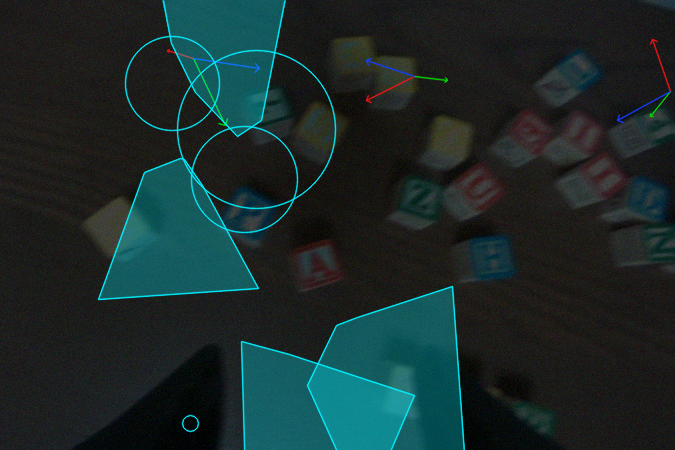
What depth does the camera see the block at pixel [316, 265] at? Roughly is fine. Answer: around 28 cm
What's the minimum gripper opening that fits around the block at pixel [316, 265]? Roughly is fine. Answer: around 3 cm
